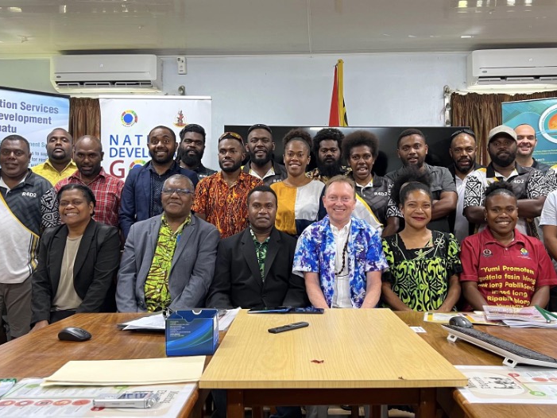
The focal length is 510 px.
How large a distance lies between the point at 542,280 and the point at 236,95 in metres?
4.71

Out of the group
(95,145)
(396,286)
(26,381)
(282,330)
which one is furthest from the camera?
(95,145)

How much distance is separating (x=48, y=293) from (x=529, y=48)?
593 cm

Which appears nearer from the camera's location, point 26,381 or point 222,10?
point 26,381

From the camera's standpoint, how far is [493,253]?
9.86ft

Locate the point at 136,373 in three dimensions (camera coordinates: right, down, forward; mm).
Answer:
(-402, 467, 1443)

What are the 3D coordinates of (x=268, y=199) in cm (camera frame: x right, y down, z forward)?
(-6, -6, 314)

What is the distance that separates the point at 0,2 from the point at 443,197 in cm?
453

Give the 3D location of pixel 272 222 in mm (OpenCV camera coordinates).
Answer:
(-34, 82, 3159)

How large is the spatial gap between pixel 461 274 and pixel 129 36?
4.73 m

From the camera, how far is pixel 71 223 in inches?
127

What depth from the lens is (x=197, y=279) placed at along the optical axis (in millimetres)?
3004

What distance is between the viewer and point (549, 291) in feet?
9.81

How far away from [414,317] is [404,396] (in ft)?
3.01

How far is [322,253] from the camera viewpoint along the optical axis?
9.62 feet

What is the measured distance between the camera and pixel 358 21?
5438mm

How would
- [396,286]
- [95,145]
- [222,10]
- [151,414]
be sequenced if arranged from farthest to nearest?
[222,10]
[95,145]
[396,286]
[151,414]

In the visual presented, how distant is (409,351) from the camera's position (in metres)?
1.58

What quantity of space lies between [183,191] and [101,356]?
162 centimetres

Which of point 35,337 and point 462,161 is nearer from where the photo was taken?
point 35,337

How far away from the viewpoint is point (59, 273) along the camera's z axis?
314 centimetres

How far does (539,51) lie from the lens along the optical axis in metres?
6.06
